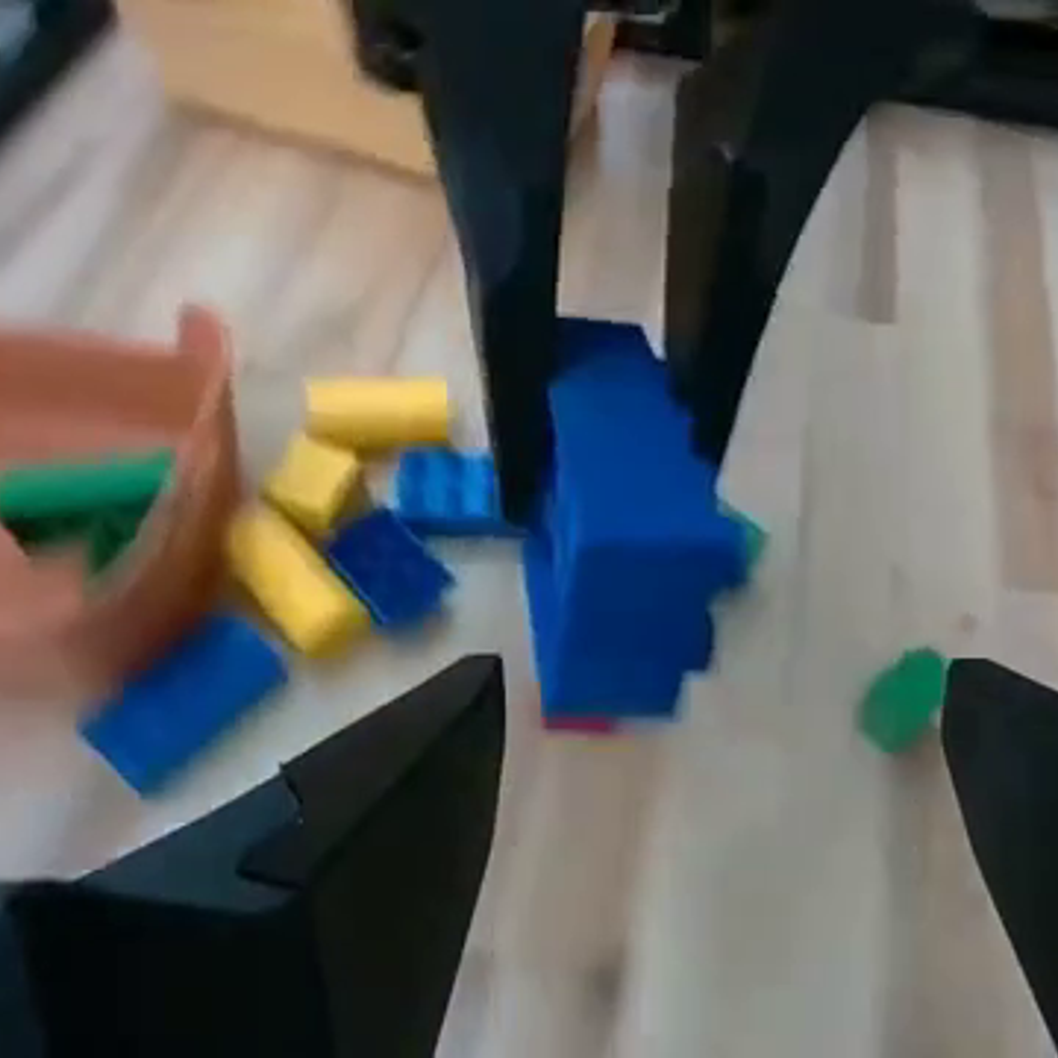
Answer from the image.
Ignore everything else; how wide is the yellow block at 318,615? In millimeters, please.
27 mm
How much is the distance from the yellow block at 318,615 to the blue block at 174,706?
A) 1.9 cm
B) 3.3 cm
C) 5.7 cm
C
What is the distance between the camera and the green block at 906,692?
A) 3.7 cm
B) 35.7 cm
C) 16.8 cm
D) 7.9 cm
B
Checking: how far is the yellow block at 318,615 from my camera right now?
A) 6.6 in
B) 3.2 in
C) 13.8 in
C
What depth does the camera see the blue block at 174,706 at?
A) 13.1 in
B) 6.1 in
A
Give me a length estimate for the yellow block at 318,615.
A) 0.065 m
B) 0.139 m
A
